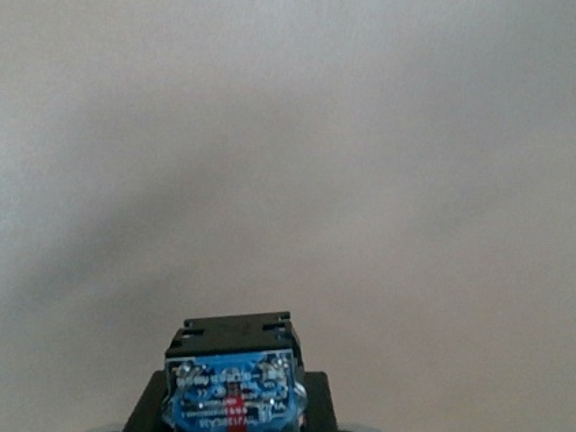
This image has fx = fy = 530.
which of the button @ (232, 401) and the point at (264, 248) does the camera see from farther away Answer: The point at (264, 248), it's more distant.
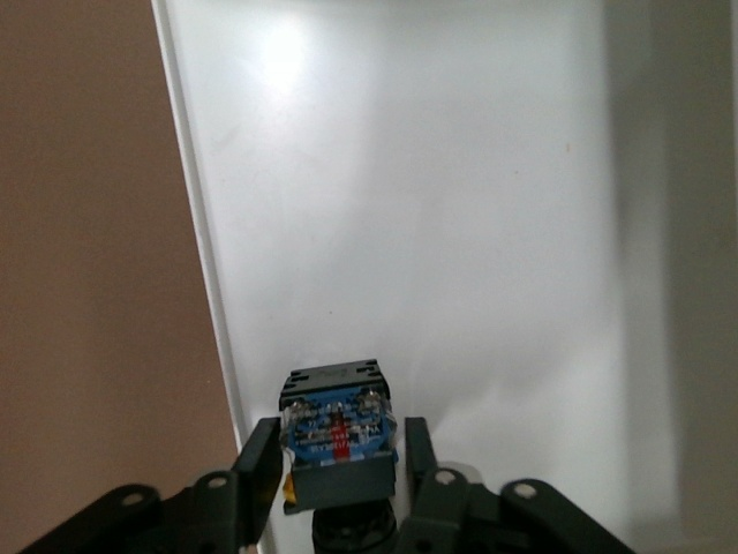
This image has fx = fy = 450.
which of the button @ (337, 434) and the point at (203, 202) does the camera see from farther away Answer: The point at (203, 202), it's more distant.
